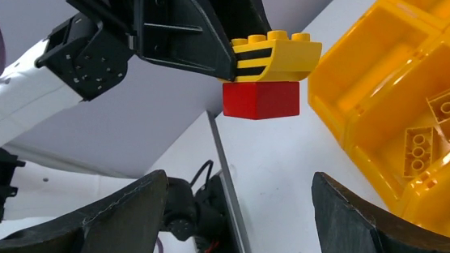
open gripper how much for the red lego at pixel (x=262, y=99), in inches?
About 0.7 inches.
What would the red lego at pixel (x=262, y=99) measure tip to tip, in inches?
About 1.7 inches.
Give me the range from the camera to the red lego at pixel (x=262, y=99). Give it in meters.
About 0.163 meters.
